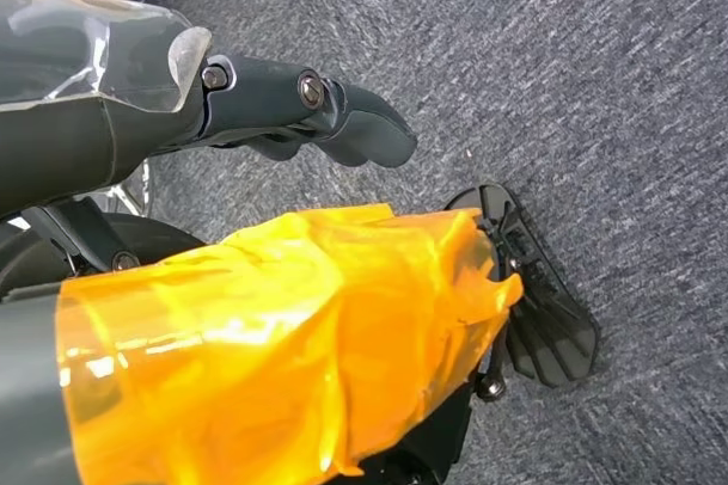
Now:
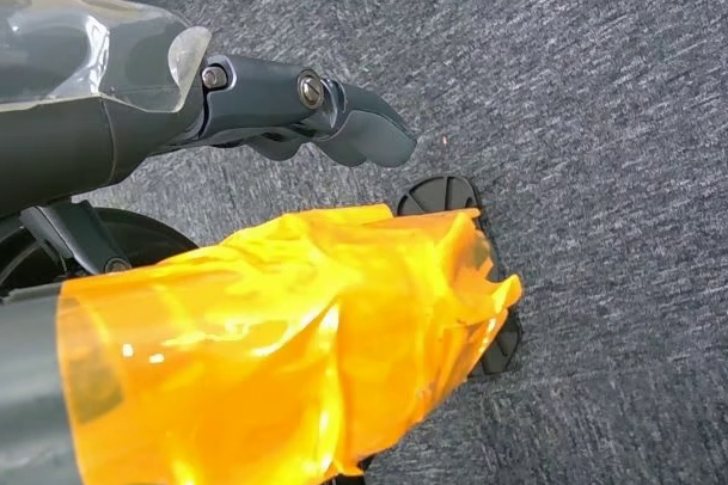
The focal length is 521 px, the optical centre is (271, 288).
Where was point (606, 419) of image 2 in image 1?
[726, 407]
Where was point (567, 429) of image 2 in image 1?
[681, 426]
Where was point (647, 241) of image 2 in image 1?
[713, 201]
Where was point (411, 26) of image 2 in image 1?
[412, 58]
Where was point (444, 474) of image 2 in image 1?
out of view
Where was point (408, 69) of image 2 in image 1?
[417, 97]
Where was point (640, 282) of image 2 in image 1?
[718, 246]
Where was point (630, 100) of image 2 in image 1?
[649, 66]
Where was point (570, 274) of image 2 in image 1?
[636, 254]
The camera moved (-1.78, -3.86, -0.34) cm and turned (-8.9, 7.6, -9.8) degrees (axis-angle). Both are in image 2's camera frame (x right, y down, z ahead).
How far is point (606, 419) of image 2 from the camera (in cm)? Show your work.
Same point in image 1: (726, 407)
Lens distortion: too large to triangulate
Estimated depth ≈ 47.7 cm
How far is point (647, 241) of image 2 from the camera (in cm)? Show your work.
Same point in image 1: (713, 201)
Lens distortion: too large to triangulate
Estimated depth ≈ 44.1 cm
